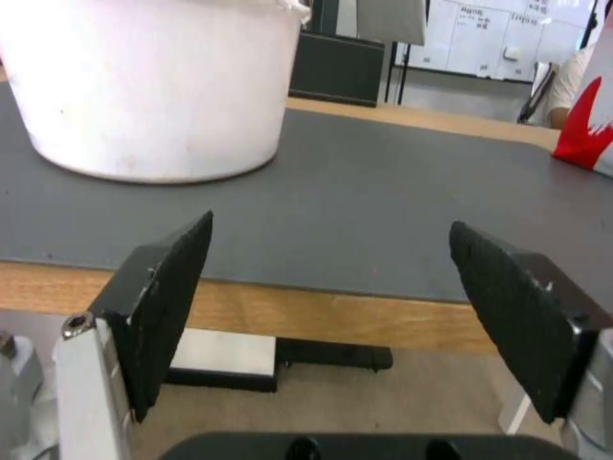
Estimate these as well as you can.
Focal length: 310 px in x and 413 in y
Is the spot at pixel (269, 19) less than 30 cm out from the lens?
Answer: yes
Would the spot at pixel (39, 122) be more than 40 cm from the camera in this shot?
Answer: no
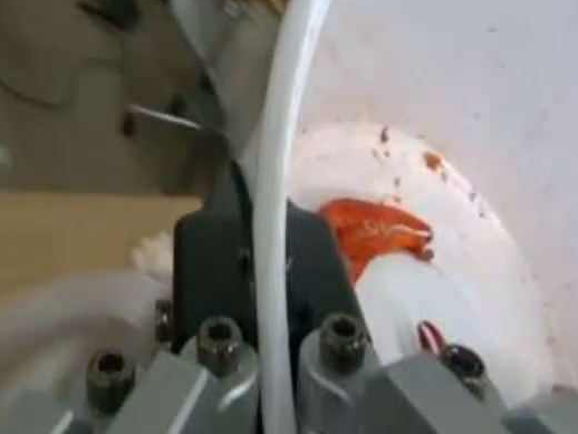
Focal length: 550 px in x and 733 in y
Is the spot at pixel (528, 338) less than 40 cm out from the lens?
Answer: yes
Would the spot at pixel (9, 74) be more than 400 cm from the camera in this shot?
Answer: no
